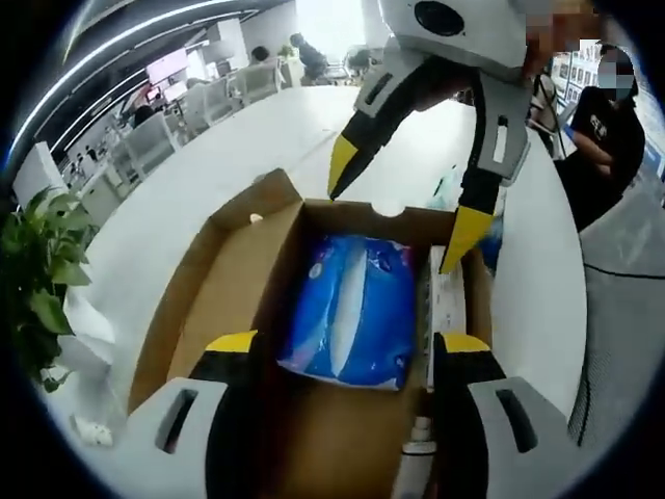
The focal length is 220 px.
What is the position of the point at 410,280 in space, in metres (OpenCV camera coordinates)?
(0.059, 0.033, 0.180)

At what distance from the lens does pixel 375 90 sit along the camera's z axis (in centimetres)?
11.8

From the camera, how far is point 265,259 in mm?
166

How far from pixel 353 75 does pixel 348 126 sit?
167.84 inches

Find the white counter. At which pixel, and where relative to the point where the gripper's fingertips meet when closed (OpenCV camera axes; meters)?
(208,146), offset (-0.420, -0.351, 0.433)

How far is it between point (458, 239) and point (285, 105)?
0.809 m

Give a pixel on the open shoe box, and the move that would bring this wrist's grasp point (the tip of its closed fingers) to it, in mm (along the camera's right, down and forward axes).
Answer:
[227,279], offset (-108, -14, 65)

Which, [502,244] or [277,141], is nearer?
[502,244]

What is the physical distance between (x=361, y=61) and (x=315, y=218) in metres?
4.348

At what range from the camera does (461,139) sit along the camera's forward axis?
0.419m

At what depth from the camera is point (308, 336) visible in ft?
0.478

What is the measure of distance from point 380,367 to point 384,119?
0.166m

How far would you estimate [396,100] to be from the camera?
0.378ft

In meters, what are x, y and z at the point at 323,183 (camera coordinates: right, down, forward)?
(-0.030, -0.094, 0.349)

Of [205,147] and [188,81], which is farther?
[188,81]

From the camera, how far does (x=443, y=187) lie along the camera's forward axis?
0.778ft

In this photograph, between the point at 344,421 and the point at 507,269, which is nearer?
the point at 344,421

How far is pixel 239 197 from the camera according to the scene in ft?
0.726

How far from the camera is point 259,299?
13.8 cm
